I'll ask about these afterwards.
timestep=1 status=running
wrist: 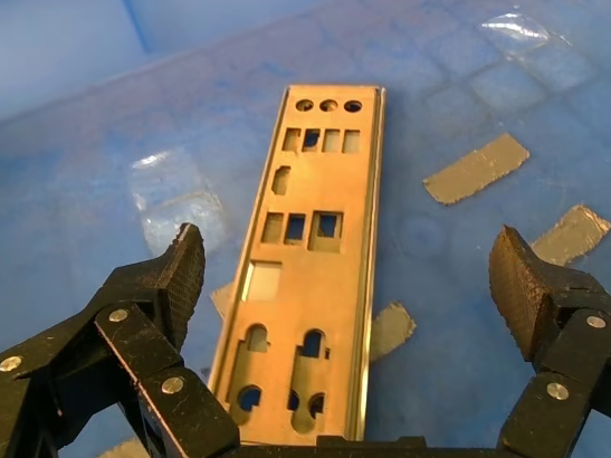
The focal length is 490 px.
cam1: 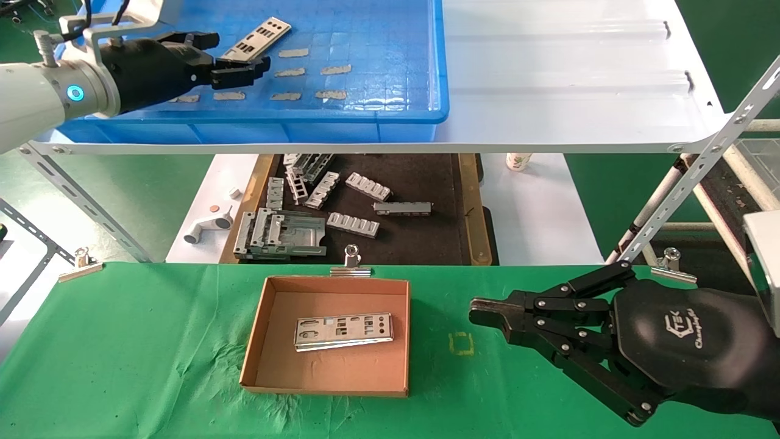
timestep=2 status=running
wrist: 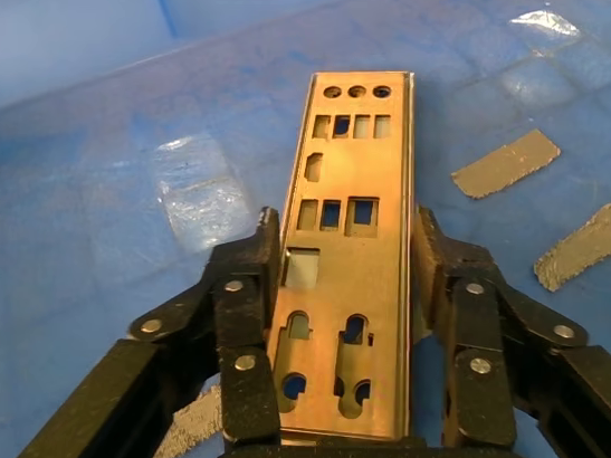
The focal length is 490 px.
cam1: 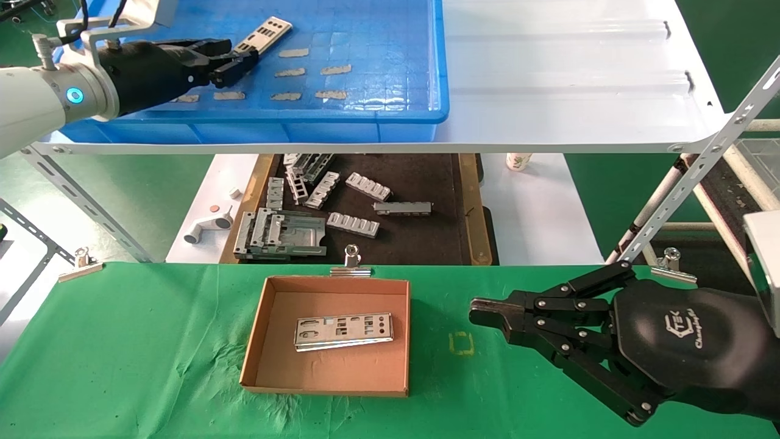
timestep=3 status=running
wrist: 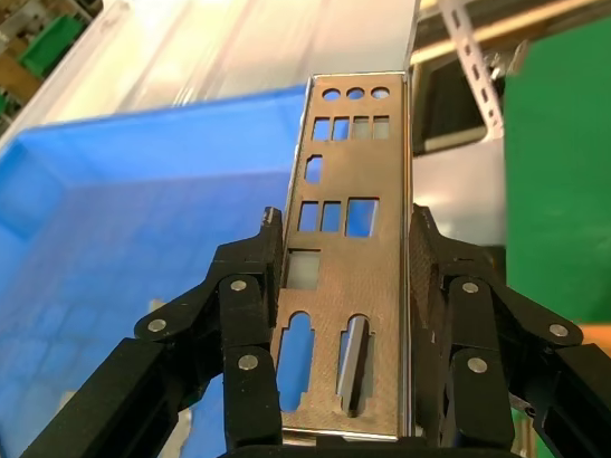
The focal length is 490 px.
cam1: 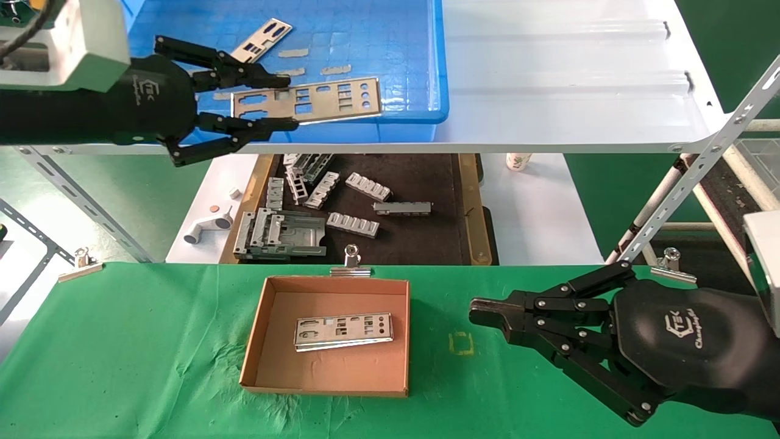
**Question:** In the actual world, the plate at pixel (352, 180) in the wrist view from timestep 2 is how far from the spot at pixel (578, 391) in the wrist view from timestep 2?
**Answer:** Approx. 11 centimeters

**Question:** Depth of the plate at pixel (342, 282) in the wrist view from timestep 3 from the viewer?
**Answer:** Approx. 16 centimeters

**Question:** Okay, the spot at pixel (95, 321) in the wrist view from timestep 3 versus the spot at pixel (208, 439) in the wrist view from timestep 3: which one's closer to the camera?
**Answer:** The spot at pixel (208, 439) in the wrist view from timestep 3

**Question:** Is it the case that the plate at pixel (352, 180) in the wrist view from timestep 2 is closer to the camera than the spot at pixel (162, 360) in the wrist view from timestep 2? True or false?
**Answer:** False

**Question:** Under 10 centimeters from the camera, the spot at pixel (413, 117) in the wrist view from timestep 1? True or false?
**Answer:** False

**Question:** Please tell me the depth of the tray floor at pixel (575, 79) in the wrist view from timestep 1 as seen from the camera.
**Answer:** Approx. 22 centimeters

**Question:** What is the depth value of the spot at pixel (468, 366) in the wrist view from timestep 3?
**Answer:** Approx. 9 centimeters

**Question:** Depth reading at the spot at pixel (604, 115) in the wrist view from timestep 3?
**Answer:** Approx. 59 centimeters

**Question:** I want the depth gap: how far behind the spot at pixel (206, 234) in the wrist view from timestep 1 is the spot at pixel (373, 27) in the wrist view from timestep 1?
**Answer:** Approx. 7 centimeters

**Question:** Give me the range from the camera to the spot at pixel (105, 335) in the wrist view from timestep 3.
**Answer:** Approx. 38 centimeters

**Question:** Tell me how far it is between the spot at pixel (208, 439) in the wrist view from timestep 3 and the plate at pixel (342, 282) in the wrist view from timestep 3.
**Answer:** Approx. 18 centimeters

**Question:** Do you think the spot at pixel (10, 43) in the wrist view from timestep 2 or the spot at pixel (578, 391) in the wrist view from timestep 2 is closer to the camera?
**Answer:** The spot at pixel (578, 391) in the wrist view from timestep 2

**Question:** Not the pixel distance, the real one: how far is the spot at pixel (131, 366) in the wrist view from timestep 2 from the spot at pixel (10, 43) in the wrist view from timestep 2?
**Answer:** Approx. 21 centimeters

